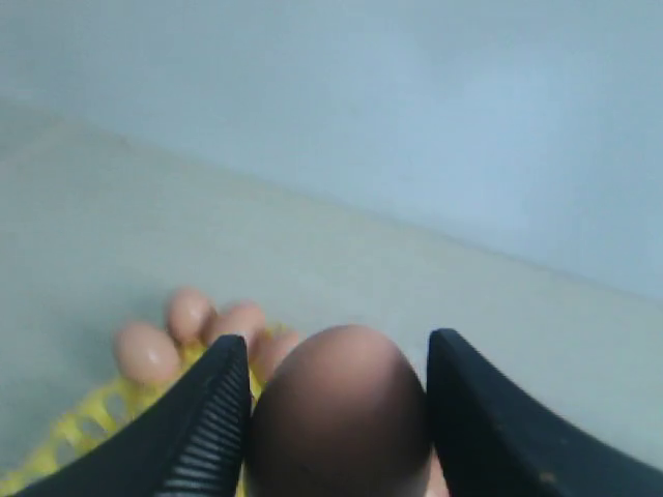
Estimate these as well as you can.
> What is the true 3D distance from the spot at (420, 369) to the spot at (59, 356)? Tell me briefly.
Approximately 348 millimeters.
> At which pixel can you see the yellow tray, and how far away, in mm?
(78, 426), 390 millimeters
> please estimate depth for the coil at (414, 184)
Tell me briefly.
I don't see the coil anywhere in the frame.
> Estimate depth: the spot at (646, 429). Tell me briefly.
I'd say 394 millimeters.
